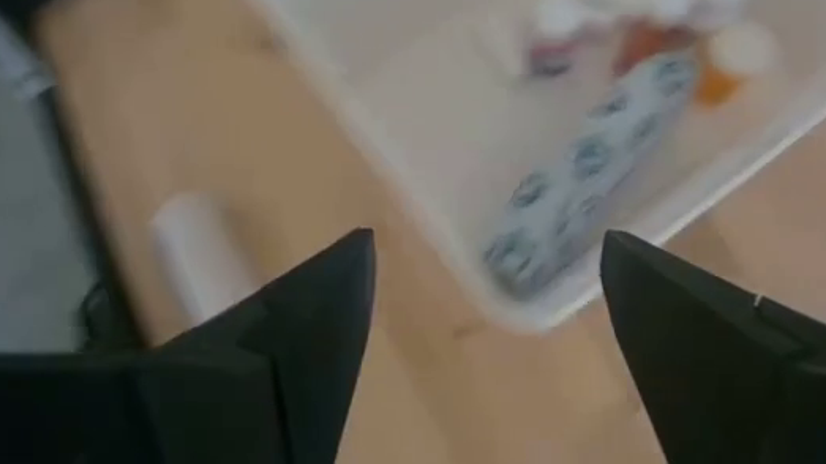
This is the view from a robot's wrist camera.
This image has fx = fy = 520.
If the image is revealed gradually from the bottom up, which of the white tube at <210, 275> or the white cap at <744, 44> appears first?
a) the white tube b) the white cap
a)
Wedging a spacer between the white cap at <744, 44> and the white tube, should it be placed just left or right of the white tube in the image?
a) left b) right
b)
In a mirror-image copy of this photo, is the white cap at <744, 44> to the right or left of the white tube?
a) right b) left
b)
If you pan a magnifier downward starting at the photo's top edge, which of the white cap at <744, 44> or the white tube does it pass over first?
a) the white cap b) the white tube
a)
